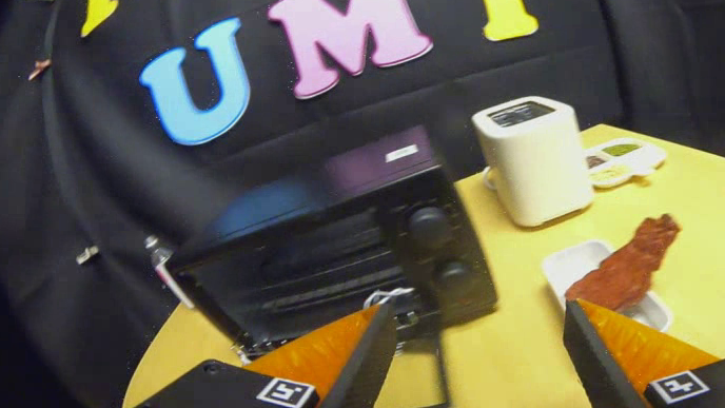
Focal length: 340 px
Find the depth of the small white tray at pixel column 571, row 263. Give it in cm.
29.4 centimetres.
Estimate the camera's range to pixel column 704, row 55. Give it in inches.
18.5 inches.
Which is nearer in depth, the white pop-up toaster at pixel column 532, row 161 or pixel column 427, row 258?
Pixel column 427, row 258.
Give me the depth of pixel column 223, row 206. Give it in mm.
896 millimetres.
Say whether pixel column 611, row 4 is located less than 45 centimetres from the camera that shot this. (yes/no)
No.
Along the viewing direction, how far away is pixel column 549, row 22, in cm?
73.2 centimetres.
